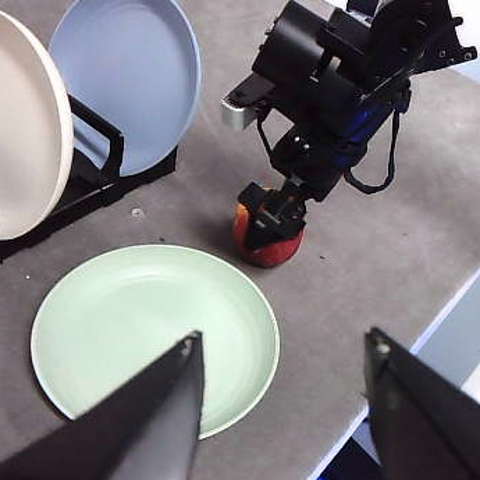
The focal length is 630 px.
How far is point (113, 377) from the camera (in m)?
0.51
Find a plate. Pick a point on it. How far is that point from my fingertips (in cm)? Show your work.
Where the fingertips would meet: at (290, 375), depth ≈ 12.3 cm
Plate: at (138, 298), depth ≈ 57.5 cm
Ahead = object depth - fingertip depth = 57.5 - 12.3 = 45.2 cm
Right of the fingertips ≈ -13.5 cm
Down from the fingertips ≈ 3.9 cm
Distance = √(ahead² + right² + down²) = √(45.2² + (-13.5)² + 3.9²) = 47.3 cm
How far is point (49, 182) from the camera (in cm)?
54.0
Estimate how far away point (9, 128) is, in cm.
57.1
